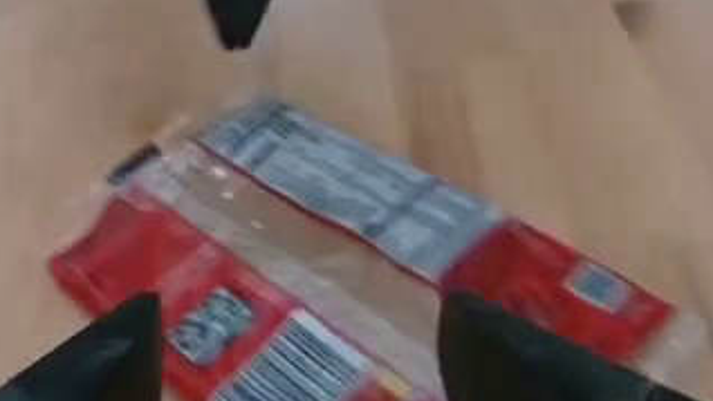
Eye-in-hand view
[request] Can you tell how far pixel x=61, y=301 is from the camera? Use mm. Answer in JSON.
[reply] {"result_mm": 233}
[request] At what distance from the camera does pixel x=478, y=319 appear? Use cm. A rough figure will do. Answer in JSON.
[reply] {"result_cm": 10}
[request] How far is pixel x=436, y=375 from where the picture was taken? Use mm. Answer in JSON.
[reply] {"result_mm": 198}
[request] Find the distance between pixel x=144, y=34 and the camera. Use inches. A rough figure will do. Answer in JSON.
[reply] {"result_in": 13}
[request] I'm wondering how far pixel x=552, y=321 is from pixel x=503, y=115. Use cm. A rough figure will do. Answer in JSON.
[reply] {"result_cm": 10}
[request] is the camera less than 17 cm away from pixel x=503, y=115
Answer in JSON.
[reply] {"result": false}
